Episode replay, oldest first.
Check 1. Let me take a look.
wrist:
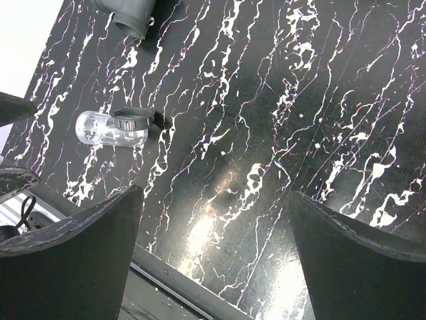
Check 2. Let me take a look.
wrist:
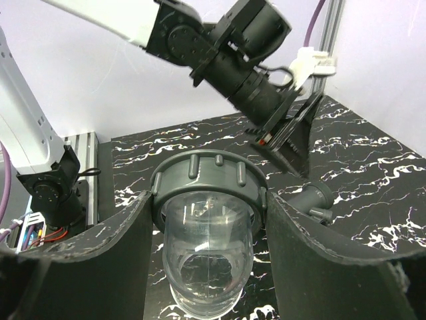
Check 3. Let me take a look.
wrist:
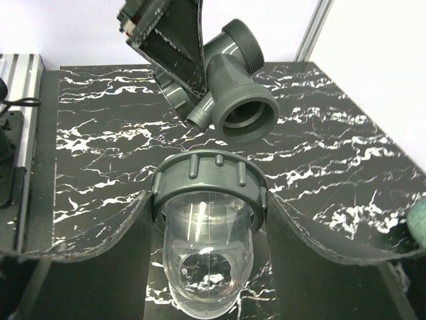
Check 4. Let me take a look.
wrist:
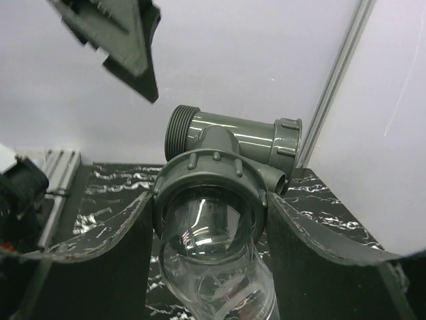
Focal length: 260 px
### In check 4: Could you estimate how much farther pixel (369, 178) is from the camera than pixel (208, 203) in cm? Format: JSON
{"estimate_cm": 55.4}

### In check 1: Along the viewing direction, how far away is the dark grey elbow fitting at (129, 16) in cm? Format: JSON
{"estimate_cm": 42.9}

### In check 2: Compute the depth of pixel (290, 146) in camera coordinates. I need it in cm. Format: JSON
{"estimate_cm": 34.1}

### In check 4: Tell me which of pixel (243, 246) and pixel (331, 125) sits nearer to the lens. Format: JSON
{"estimate": "pixel (243, 246)"}

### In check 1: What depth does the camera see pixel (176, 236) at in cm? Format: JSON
{"estimate_cm": 41.3}

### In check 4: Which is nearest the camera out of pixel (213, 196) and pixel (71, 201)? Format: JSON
{"estimate": "pixel (213, 196)"}

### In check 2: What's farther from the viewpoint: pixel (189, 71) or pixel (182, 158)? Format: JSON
{"estimate": "pixel (189, 71)"}

